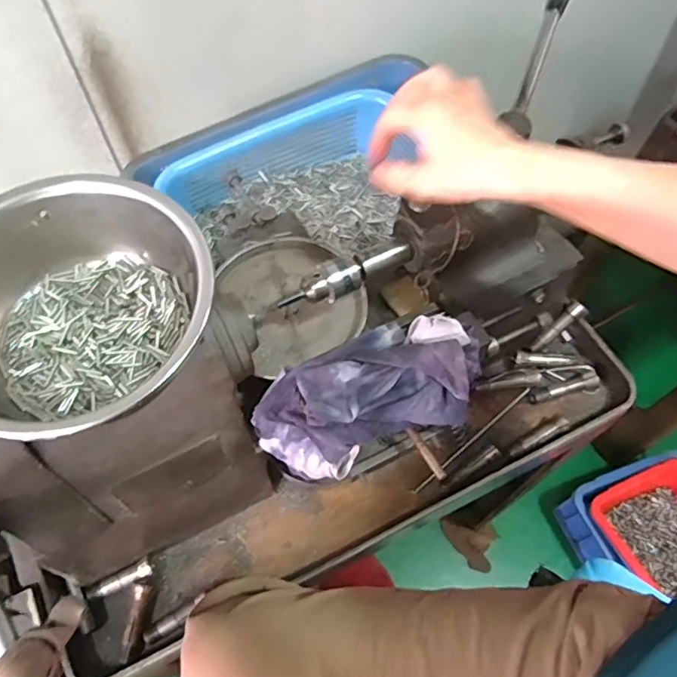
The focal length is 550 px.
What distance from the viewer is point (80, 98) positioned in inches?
28.36

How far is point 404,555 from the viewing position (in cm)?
120.8

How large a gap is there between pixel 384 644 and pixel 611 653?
16.0 centimetres

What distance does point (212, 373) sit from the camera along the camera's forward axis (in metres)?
0.406

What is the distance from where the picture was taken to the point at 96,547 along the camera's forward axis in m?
0.498

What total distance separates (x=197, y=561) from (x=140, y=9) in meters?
0.643

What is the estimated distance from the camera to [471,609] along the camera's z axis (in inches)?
15.99

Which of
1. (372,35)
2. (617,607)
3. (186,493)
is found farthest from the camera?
(372,35)

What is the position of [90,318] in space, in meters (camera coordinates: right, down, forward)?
(-0.173, -0.011, 0.373)

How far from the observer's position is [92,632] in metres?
0.523

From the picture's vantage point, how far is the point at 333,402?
389 millimetres

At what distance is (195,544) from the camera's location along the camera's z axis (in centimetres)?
57.6

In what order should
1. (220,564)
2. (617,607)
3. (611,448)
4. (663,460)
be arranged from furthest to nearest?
1. (611,448)
2. (663,460)
3. (220,564)
4. (617,607)

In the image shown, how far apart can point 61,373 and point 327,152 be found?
53.3cm

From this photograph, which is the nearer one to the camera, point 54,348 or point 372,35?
point 54,348

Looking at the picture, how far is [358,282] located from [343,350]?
62 millimetres

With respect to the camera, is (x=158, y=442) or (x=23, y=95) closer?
(x=158, y=442)

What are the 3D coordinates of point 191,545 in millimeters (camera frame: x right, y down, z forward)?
(-165, 232, 573)

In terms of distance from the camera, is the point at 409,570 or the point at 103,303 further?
the point at 409,570

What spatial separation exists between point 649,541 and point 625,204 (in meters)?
1.015

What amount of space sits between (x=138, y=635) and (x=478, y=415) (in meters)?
0.451

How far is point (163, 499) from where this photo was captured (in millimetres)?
479

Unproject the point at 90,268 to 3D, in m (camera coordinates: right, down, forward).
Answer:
(-0.182, -0.049, 0.399)
